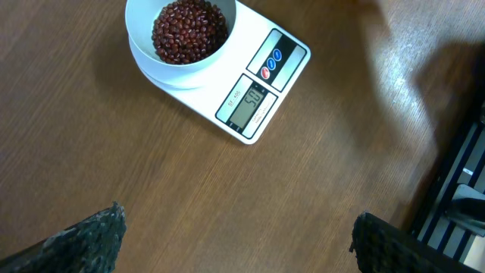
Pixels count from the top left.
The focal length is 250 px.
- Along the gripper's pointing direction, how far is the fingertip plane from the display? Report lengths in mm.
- 233 mm
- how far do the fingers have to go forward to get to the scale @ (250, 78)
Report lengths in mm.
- 246 mm
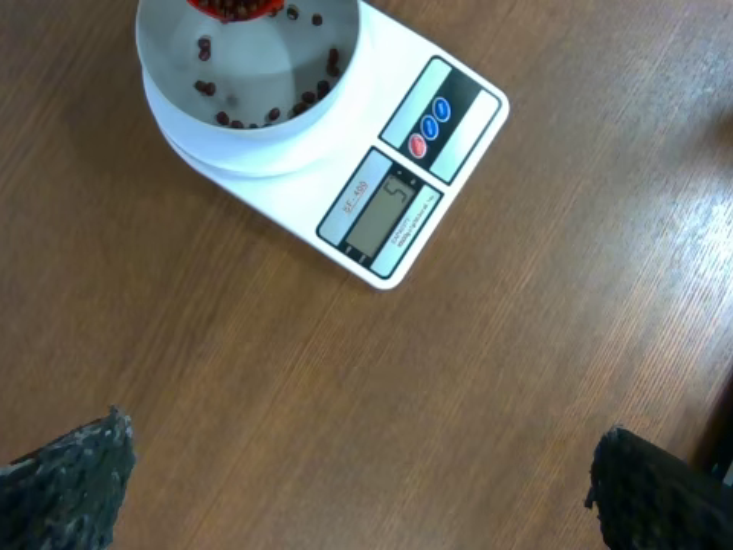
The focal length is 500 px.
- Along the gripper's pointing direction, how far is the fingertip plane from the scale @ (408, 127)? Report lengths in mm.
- 257 mm
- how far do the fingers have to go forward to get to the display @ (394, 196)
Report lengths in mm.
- 235 mm
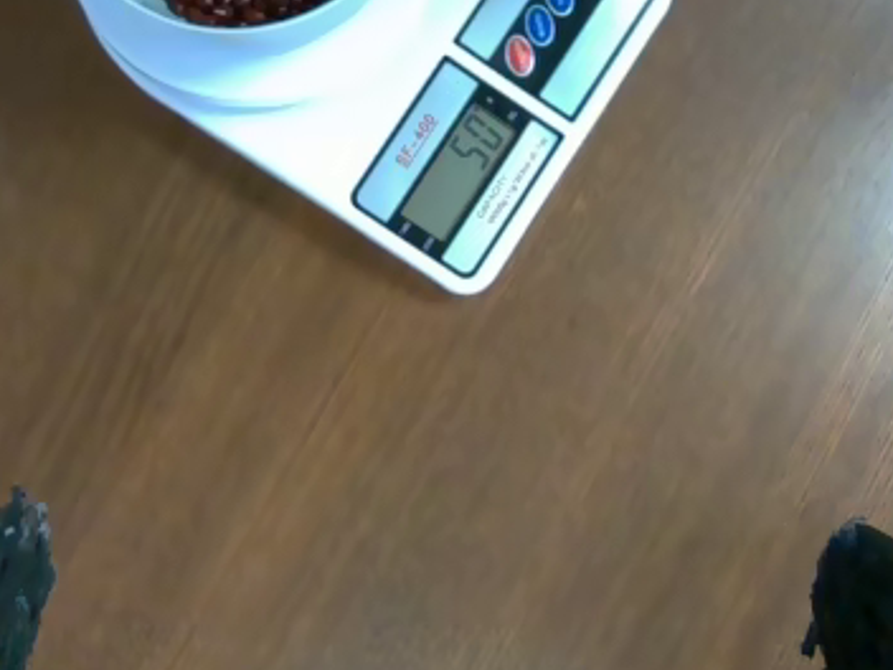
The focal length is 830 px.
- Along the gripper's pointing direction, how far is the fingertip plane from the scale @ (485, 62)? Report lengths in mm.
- 249 mm
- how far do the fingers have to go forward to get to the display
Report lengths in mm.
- 233 mm
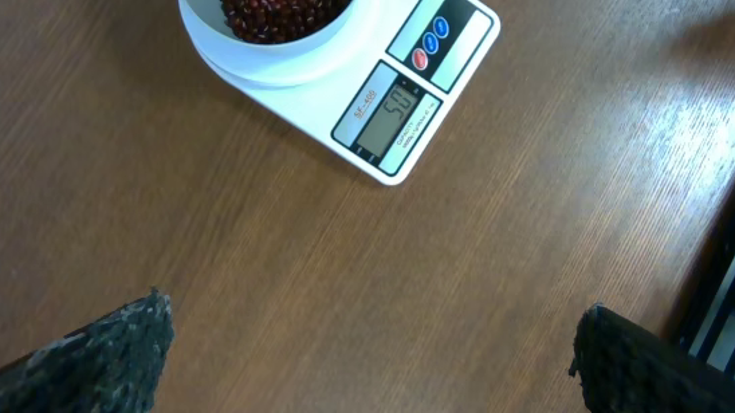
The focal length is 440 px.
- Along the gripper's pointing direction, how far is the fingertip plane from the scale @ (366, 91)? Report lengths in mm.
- 237 mm
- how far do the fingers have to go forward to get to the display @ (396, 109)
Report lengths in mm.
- 233 mm
